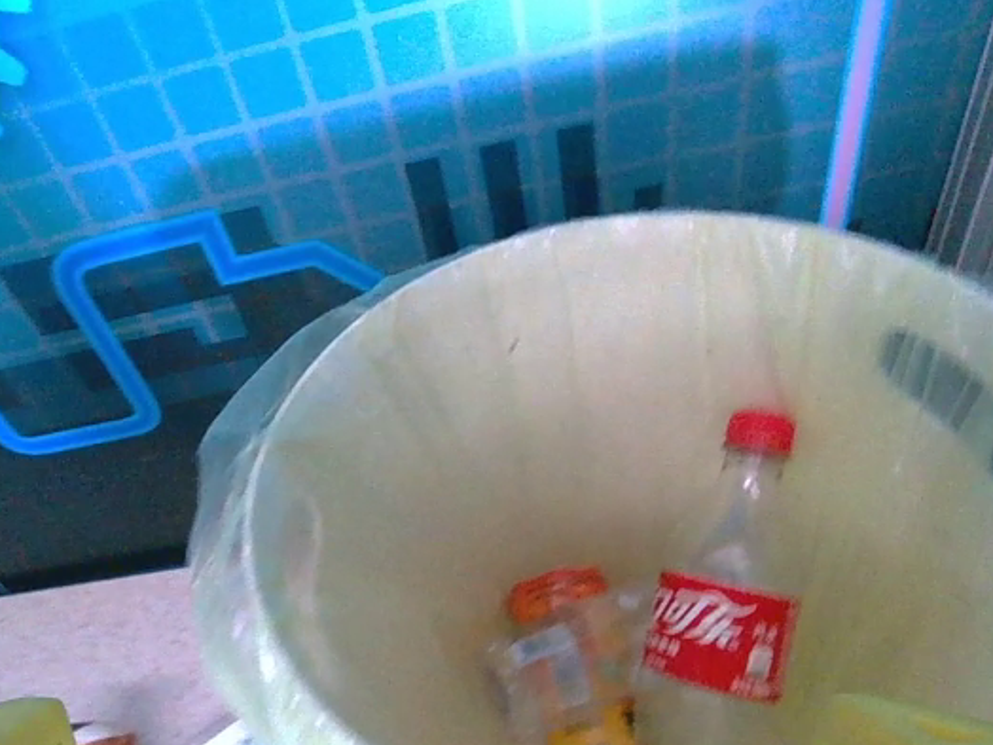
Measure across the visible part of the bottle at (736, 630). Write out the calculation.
Real size: about 6.2 cm
Opposite edges: (647, 635), (794, 627)
Size in the image = sqrt((794 - 647)^2 + (635 - 627)^2) = 147 px
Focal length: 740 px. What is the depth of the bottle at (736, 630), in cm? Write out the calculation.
Depth = focal length * real size / size in the image = 740 * 6.2 / 147 = 31.2 cm
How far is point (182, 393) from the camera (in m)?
0.529
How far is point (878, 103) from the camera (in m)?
0.396
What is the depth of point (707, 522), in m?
0.385
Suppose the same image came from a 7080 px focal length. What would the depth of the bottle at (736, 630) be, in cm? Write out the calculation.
Depth = focal length * real size / size in the image = 7080 * 6.2 / 147 = 298.6 cm
